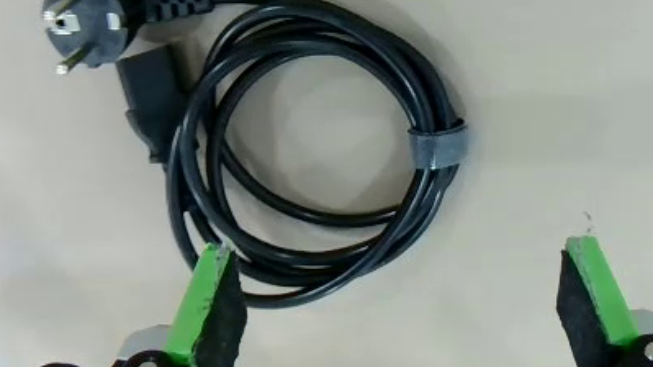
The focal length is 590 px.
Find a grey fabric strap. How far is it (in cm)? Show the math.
Position in the image: (437, 149)
Edge pixels: (411, 151), (467, 142)
Span in pixels = sqrt((467 - 411)^2 + (151 - 142)^2) = 57 px
Real span: about 2.1 cm
Distance = focal length * real span / span in pixels = 590 * 2.1 / 57 = 21.7 cm
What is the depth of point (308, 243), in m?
0.245
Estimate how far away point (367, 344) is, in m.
0.262
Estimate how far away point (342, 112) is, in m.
0.226
